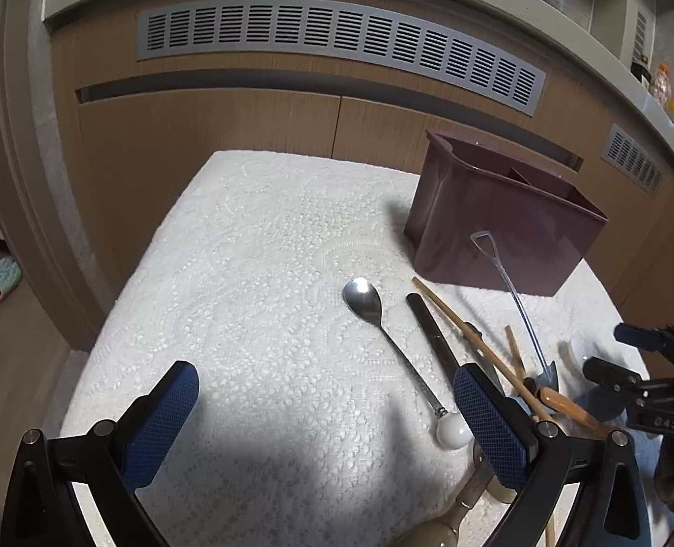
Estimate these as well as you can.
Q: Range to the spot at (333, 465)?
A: The spot at (333, 465) lies at roughly 0.13 meters from the camera.
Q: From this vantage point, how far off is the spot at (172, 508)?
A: Looking through the camera, the spot at (172, 508) is about 0.09 meters away.
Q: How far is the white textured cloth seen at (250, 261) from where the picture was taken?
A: The depth of the white textured cloth seen at (250, 261) is 0.23 meters.
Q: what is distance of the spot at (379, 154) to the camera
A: The distance from the camera to the spot at (379, 154) is 0.41 meters.
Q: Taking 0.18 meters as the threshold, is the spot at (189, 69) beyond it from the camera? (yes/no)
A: yes
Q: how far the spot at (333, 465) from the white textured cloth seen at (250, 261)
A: The Euclidean distance from the spot at (333, 465) to the white textured cloth seen at (250, 261) measures 0.16 meters.
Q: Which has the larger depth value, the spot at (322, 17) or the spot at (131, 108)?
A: Looking at the spot at (322, 17) and the spot at (131, 108), the one further back is the spot at (131, 108).
